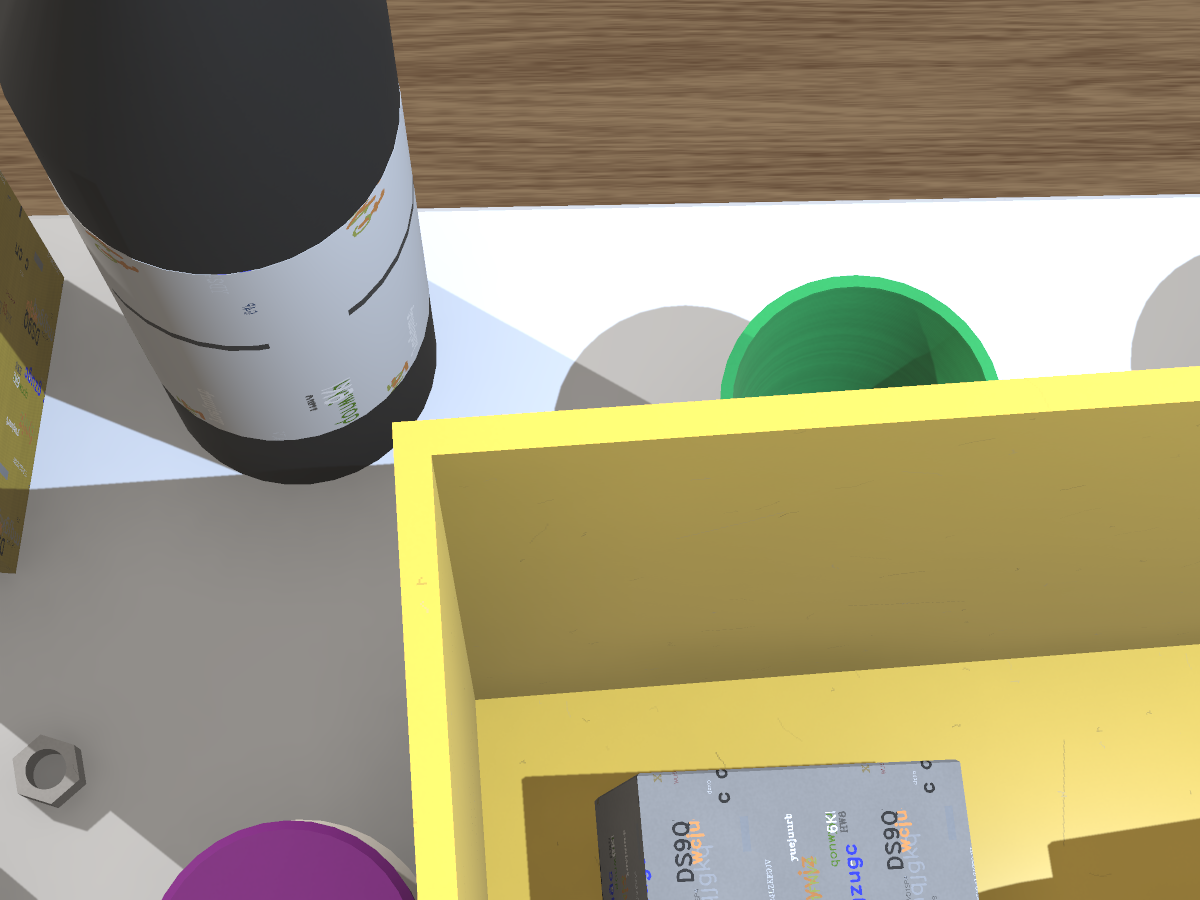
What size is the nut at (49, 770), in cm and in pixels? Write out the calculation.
Real span ≈ 2.0 cm
Edge pixels: (13, 759), (85, 782)
Span in pixels = √((85 - 13)² + (782 - 759)²) = 76 px
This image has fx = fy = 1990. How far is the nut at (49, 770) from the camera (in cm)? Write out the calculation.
Distance from the camera = focal length × real span / span in pixels = 1990 × 2.0 / 76 = 52.4 cm
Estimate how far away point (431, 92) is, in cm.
159.1
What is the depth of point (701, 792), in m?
0.47
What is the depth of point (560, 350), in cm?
56.3
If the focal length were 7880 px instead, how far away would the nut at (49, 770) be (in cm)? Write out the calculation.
Distance from the camera = focal length × real span / span in pixels = 7880 × 2.0 / 76 = 207.4 cm
